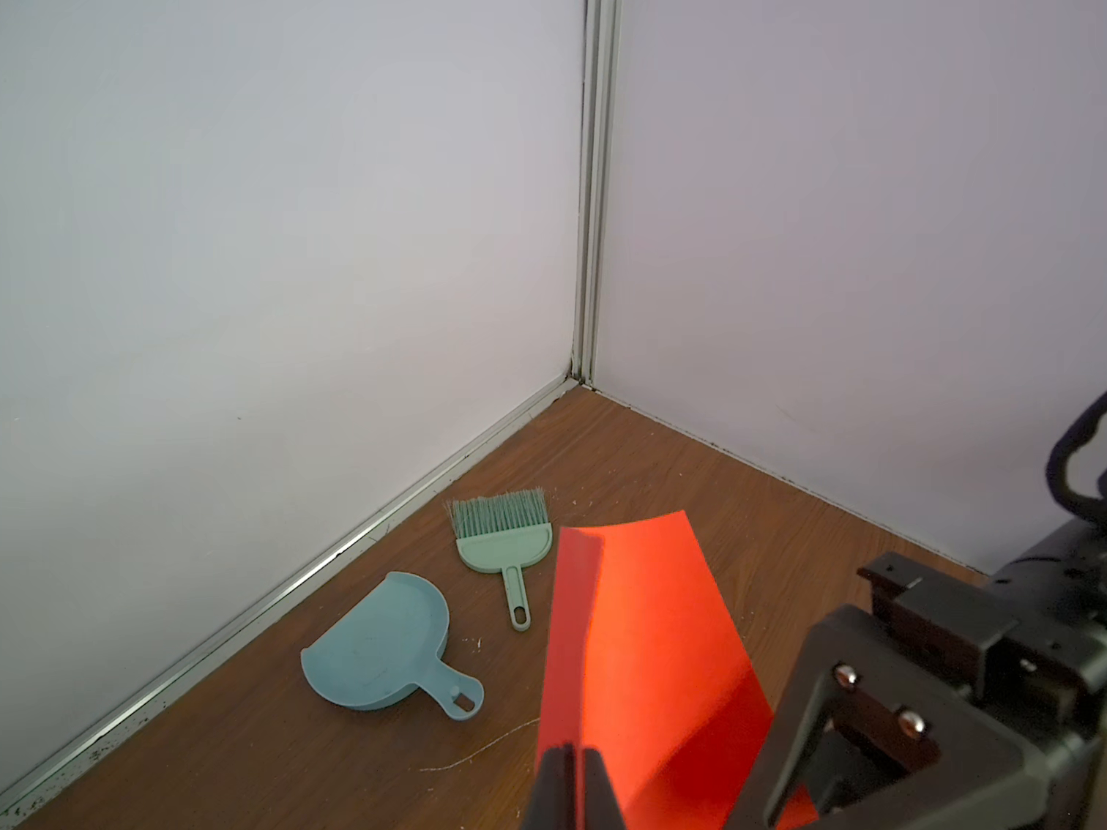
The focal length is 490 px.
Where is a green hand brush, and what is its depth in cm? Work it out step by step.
Position in the image: (504, 531)
Endpoints: (495, 497), (525, 629)
Apparent size = √((525 − 495)² + (629 − 497)²) = 135 px
Physical size ≈ 16.9 cm
Distance from the camera = focal length × physical size / apparent size = 490 × 16.9 / 135 = 61.3 cm
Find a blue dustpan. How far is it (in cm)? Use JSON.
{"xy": [388, 648], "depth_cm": 51.7}
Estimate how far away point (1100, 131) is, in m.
0.402
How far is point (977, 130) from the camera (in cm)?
44.3
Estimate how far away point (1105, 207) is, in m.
0.421
